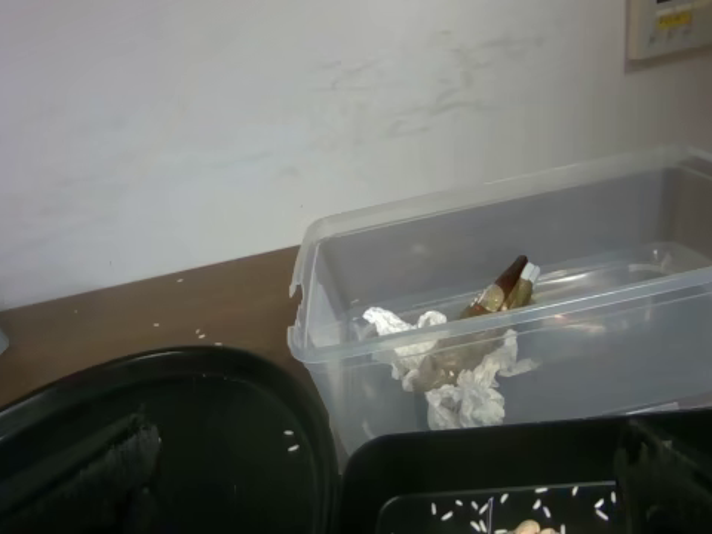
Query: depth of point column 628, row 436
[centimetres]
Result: approximately 8.9 centimetres
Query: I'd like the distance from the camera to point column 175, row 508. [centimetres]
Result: approximately 30.6 centimetres
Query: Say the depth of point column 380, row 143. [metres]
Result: approximately 0.584 metres
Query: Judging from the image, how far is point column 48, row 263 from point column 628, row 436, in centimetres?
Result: approximately 71.4 centimetres
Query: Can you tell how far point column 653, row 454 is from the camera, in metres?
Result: approximately 0.079 metres
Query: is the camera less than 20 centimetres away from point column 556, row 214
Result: no
